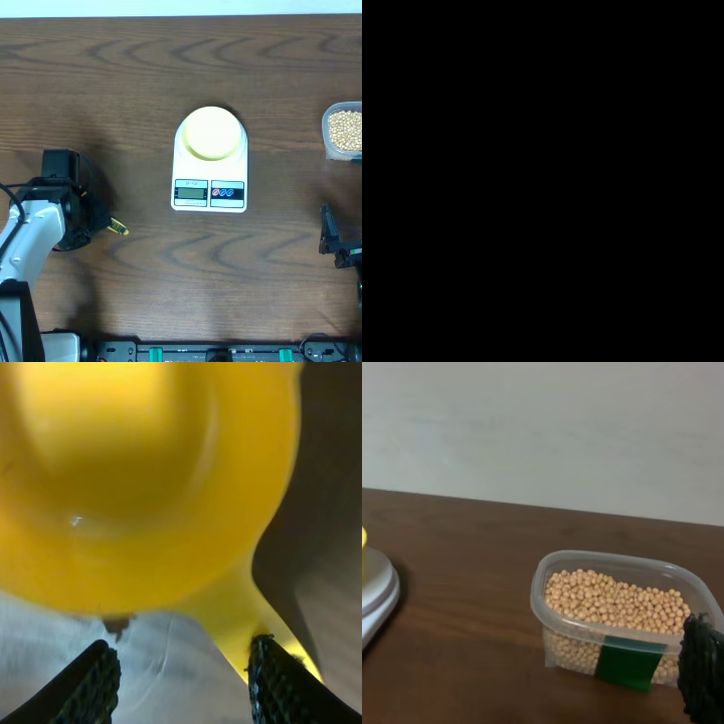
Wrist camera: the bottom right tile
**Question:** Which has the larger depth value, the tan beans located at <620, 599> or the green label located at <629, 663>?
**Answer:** tan beans

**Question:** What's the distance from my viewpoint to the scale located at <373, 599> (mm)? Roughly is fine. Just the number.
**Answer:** 307

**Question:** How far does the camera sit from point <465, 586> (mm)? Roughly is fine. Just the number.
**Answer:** 396

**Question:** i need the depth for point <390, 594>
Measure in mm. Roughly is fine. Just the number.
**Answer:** 333

